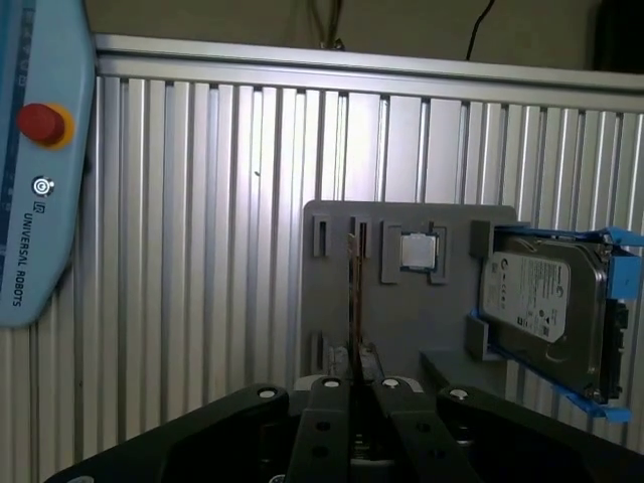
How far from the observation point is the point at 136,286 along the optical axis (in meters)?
0.368

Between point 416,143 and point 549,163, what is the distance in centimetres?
13.7

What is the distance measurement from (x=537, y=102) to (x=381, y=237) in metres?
0.204

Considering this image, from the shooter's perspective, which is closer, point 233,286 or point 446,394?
point 446,394

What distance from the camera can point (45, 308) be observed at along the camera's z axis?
36.4 cm

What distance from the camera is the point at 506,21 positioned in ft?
2.502

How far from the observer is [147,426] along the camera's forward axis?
1.242 feet

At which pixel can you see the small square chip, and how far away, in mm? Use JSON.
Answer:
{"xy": [418, 253], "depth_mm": 370}

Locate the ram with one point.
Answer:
[352, 303]

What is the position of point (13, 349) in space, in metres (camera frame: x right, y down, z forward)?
(-0.288, 0.096, 0.366)

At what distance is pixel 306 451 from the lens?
7.8 cm

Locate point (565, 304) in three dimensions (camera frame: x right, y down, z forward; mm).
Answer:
(164, 39, 267)

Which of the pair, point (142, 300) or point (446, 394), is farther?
point (142, 300)

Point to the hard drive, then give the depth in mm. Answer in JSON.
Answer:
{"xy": [538, 292], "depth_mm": 293}

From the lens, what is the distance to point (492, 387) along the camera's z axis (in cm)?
39.7

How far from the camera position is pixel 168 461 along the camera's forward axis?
78 millimetres

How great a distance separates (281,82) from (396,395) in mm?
327

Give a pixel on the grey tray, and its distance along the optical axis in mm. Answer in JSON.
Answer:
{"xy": [433, 333], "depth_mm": 385}

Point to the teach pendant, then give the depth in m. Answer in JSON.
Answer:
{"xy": [40, 201], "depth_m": 0.326}

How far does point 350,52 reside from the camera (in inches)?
14.41

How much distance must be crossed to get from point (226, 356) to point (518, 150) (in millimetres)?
347

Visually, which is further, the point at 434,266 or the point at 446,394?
the point at 434,266
